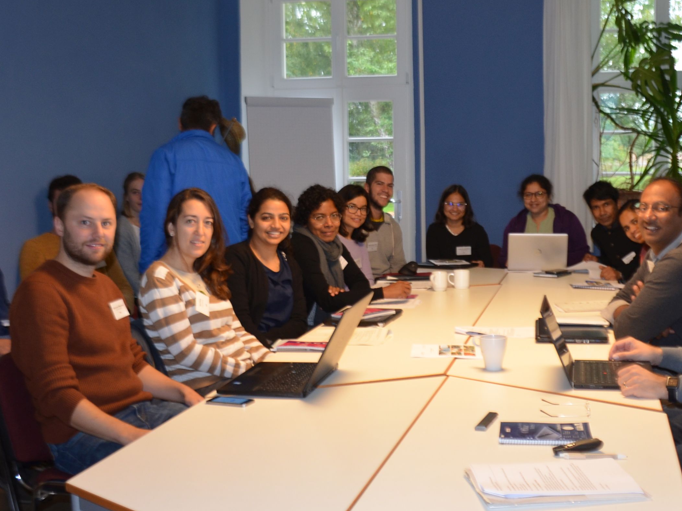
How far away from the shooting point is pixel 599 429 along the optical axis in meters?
1.89

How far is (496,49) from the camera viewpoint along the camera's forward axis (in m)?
6.40

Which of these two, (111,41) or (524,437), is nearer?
(524,437)

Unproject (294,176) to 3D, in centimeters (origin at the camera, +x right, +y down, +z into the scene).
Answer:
(-40, -69, 662)

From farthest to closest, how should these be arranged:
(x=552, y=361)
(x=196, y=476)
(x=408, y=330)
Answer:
(x=408, y=330) > (x=552, y=361) > (x=196, y=476)

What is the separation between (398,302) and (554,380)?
1.53m

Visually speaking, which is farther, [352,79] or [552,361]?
[352,79]

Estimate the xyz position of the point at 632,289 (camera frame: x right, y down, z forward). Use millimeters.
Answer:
(1402, 167, 3511)

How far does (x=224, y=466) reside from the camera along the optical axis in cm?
173

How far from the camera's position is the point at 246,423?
2039 mm

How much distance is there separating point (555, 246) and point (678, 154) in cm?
199

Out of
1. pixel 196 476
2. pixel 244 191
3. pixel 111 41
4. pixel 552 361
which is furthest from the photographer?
pixel 111 41

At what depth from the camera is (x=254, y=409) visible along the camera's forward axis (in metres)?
2.17

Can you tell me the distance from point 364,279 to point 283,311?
0.85m

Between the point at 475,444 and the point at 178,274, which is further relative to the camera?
the point at 178,274

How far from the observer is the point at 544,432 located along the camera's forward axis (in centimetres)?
183

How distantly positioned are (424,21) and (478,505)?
5.64 metres

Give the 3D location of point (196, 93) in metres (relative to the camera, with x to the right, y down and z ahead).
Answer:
(-1.21, -1.38, 6.53)

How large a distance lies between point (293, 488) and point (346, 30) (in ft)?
19.3

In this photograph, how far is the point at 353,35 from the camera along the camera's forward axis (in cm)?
687

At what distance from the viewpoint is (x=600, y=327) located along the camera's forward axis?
3035mm

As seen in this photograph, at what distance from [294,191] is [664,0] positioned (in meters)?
3.59

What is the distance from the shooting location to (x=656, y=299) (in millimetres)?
2684
